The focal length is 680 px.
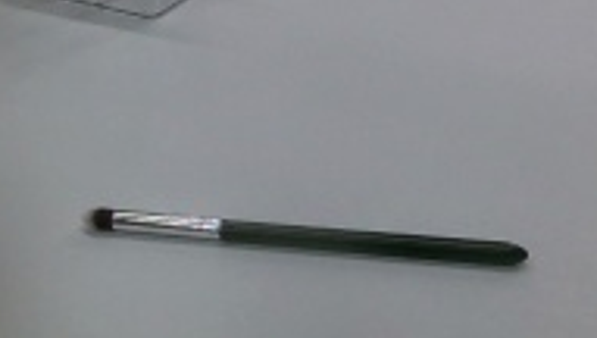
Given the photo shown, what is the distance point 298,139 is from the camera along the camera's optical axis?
293 millimetres

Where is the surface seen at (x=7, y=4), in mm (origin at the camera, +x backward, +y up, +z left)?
(-415, 106, 188)

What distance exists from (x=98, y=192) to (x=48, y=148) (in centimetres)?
4.2

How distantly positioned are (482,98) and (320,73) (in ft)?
0.25

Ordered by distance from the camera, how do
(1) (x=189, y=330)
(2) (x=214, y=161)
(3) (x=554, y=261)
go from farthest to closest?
(2) (x=214, y=161) > (3) (x=554, y=261) > (1) (x=189, y=330)

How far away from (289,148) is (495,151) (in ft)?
0.27

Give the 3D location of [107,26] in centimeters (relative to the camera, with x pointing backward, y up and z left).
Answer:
(-38.4, 8.3, 11.2)

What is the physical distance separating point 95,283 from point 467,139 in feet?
0.53

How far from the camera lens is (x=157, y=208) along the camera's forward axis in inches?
10.21

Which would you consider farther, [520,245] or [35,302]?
[520,245]

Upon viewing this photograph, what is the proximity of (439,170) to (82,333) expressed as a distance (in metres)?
0.15

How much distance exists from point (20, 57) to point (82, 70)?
0.138 ft

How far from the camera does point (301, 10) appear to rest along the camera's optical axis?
0.40 m

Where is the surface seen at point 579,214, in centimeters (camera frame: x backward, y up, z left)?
(-25.5, -1.6, -10.0)

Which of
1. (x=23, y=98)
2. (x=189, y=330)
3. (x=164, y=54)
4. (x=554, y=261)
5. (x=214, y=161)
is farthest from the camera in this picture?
(x=164, y=54)

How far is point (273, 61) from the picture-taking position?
34.9cm

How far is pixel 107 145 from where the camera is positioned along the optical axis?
0.956 ft

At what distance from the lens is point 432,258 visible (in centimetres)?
23.8

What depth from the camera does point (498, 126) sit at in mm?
300

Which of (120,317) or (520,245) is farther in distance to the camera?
(520,245)

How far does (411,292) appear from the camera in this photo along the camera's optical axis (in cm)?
22.6

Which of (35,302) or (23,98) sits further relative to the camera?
(23,98)

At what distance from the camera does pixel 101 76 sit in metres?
0.34
